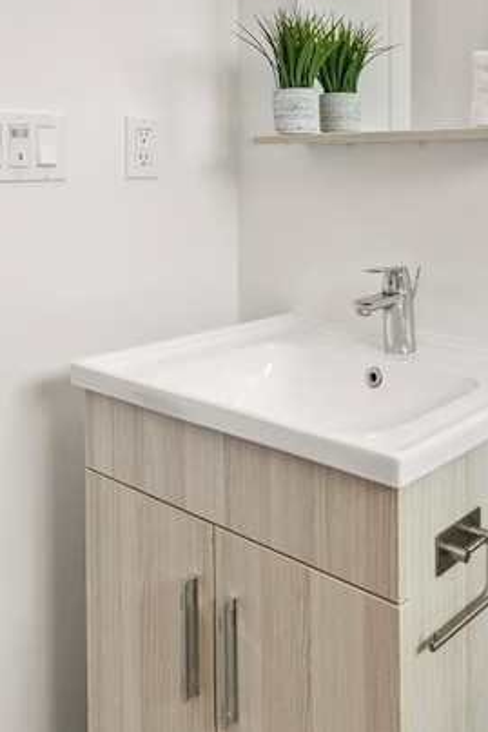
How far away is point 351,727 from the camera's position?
104 cm

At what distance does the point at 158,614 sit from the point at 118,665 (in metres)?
0.16

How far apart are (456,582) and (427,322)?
53 centimetres

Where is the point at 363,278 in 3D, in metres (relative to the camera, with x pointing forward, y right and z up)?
(1.54, 0.23, 0.17)

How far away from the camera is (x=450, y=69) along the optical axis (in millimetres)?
1277

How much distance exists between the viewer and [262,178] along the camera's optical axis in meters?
1.70

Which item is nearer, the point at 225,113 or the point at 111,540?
the point at 111,540

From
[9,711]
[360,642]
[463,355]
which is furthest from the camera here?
[9,711]

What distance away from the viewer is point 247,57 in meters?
1.68

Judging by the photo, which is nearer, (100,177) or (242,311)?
(100,177)

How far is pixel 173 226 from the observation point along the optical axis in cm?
167

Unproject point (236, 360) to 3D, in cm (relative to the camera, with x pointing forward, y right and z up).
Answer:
(145, -1, 2)

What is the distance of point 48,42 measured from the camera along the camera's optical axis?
1.40m

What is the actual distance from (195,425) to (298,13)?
84 centimetres

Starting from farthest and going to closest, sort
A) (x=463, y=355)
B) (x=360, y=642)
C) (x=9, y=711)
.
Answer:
1. (x=9, y=711)
2. (x=463, y=355)
3. (x=360, y=642)

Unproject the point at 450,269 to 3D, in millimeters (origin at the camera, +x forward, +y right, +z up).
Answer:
(1375, 357, 164)

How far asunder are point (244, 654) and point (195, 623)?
99 millimetres

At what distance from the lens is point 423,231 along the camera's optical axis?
141cm

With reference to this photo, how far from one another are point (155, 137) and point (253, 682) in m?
0.96

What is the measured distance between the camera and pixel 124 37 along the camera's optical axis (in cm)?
150

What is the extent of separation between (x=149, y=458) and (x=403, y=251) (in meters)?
0.56

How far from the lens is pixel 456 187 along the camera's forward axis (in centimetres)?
134
